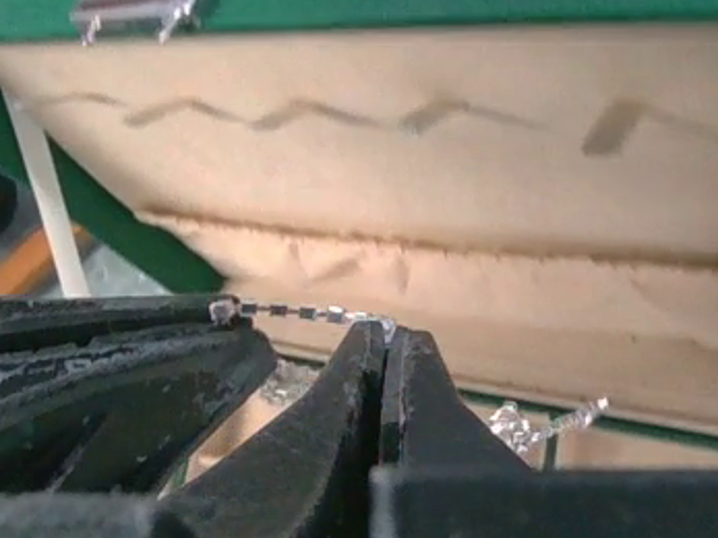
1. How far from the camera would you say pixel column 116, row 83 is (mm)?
Roughly 247 millimeters from the viewpoint.
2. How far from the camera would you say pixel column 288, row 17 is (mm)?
Roughly 158 millimeters from the viewpoint.
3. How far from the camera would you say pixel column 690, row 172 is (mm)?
Roughly 190 millimeters from the viewpoint.
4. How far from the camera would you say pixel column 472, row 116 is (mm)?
Roughly 200 millimeters from the viewpoint.
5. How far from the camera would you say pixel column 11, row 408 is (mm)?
Roughly 131 millimeters from the viewpoint.
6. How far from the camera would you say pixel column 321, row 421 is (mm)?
Roughly 101 millimeters from the viewpoint.
